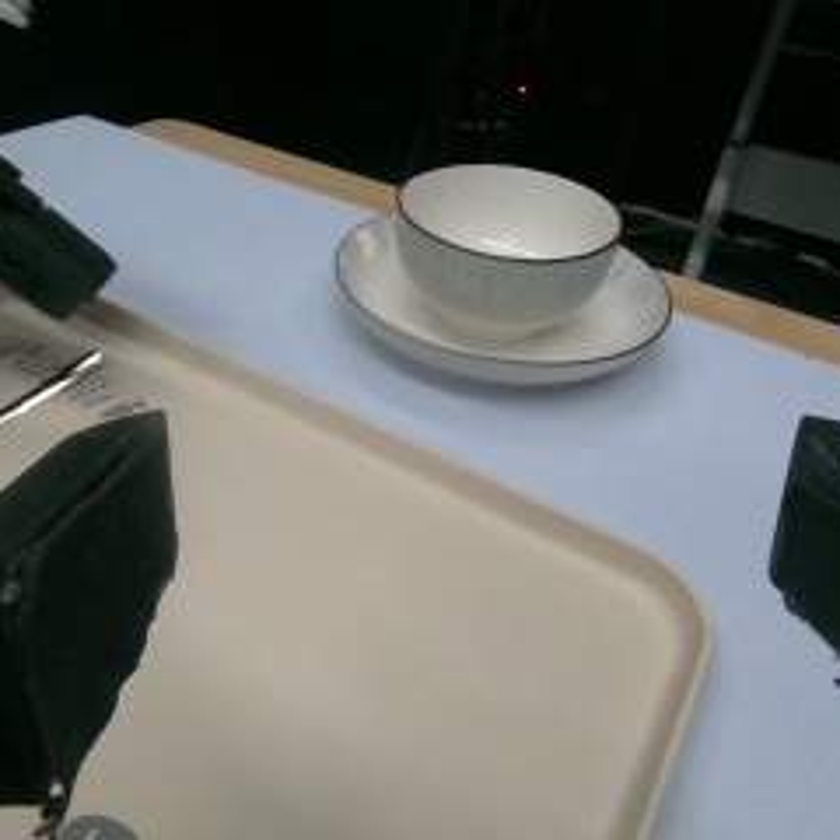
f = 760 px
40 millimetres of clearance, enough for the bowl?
no
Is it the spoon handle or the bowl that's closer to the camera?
the spoon handle
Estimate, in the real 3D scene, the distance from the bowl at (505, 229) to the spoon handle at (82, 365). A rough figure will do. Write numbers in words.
two hundred thirty-five millimetres
